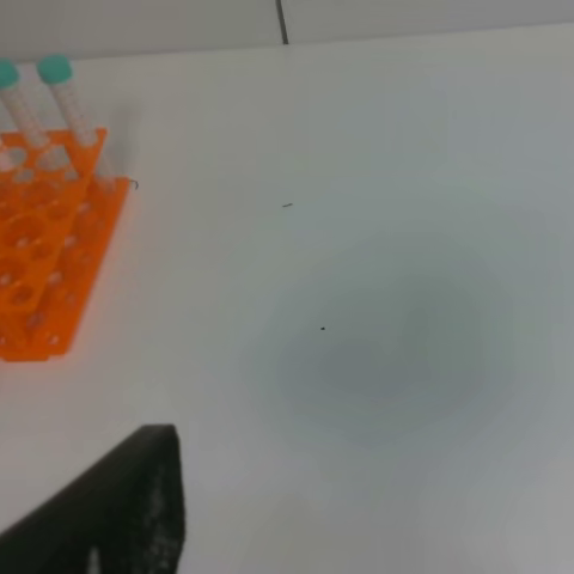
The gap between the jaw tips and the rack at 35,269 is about 38.9 centimeters.
